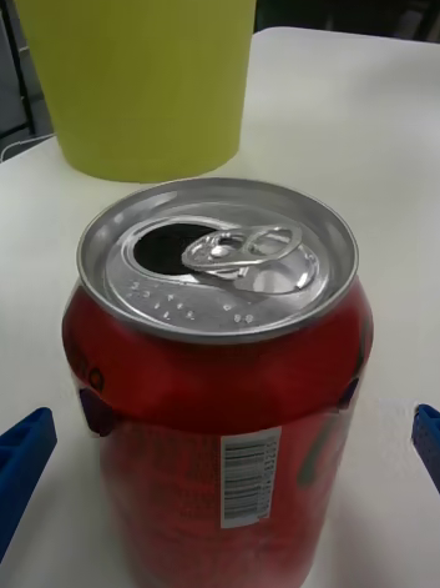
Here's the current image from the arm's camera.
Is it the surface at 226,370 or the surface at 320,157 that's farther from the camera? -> surface at 320,157
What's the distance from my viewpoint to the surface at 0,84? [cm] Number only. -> 254.8
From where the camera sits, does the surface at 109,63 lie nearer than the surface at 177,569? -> Nope.
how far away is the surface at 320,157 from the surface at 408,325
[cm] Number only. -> 21.5
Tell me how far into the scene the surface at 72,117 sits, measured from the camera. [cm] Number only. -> 36.7
